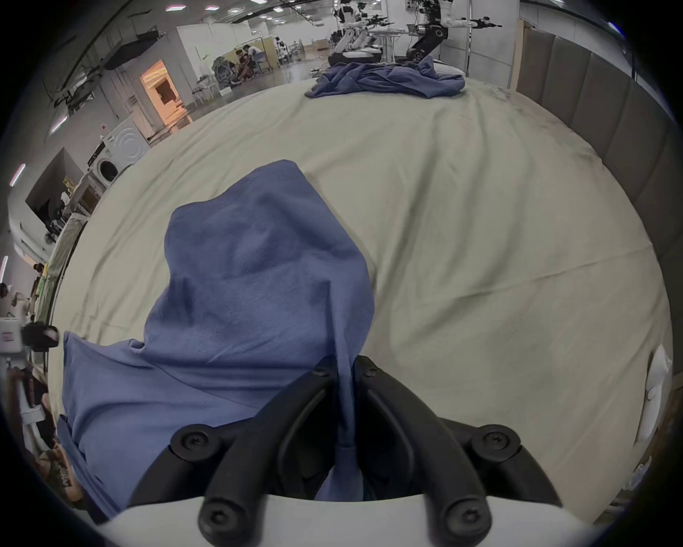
<question>Estimate depth: the spot at (321,127). Give it in mm. A rough figure will do. Write numbers in words.</question>
<answer>Two hundred thirty-one millimetres.</answer>
<question>Which of the spot at (223,205) and the spot at (498,355) is at the front, depth-wise?</question>
<answer>The spot at (498,355).</answer>
<question>what depth is the spot at (442,192) at
Give it in mm. A rough figure will do. Write numbers in words.</question>
<answer>One hundred fifty-one millimetres.</answer>
<question>The spot at (424,128) or the spot at (404,372): which one is farther away from the camera?</question>
<answer>The spot at (424,128).</answer>
<question>Any idea how far the spot at (350,111) is from the spot at (404,372)? Give it in mm. A rough figure will do. Write numbers in words.</question>
<answer>Three hundred thirty-six millimetres.</answer>
<question>Is the spot at (350,111) less than 620 millimetres from the camera? Write 1 for yes and 0 for no.</question>
<answer>1</answer>
